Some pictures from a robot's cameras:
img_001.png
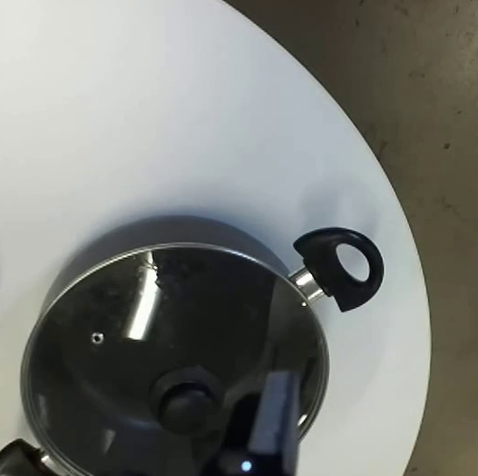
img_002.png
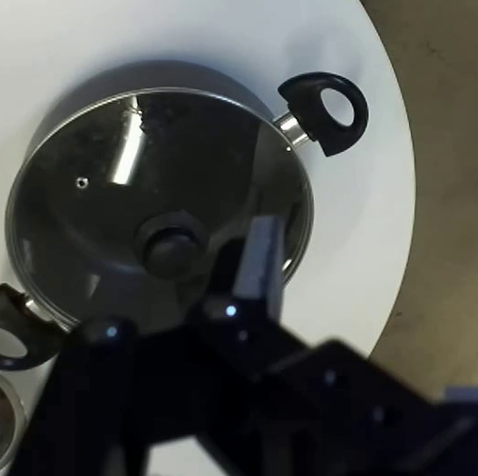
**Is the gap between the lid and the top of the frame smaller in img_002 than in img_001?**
Yes

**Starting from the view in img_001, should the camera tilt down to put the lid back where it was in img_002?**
Yes

